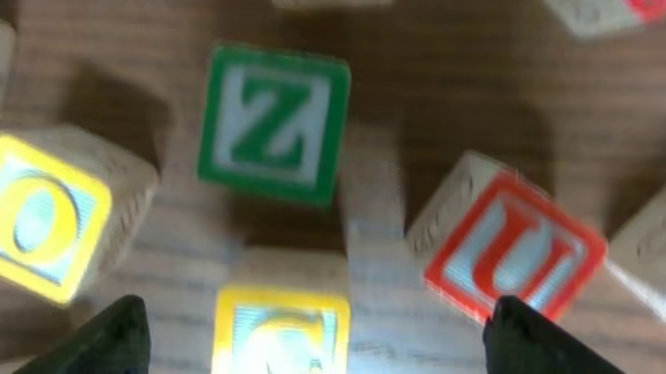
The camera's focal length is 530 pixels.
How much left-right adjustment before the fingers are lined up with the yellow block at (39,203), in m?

Roughly 0.058 meters to the left.

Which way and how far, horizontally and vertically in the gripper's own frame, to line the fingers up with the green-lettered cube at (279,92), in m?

The gripper should go 0.006 meters to the left and 0.033 meters up.

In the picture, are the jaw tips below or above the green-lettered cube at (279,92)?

The jaw tips appear below the green-lettered cube at (279,92) in the picture.

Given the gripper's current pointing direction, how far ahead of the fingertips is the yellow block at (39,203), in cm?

2.5 centimeters forward.

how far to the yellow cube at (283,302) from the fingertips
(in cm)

Close to 1.8 centimeters.

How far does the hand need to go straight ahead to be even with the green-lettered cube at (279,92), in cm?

I'd say 3.2 centimeters.

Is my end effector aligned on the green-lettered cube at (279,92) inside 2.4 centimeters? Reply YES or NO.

NO

